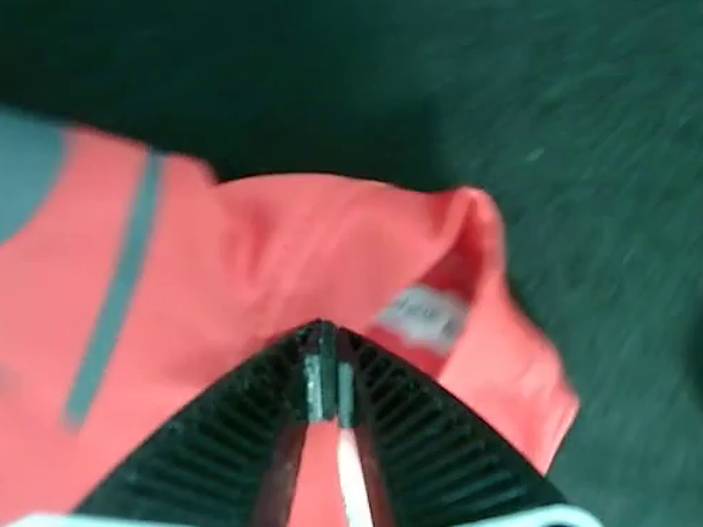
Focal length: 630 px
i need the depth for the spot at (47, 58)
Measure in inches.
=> 5.1 inches
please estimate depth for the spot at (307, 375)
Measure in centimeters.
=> 12.0 centimeters
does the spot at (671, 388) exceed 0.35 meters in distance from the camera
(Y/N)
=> N
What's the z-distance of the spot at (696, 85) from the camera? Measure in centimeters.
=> 12.8 centimeters
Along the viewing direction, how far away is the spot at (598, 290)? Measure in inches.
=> 5.7 inches
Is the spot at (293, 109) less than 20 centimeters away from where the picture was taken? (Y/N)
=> Y
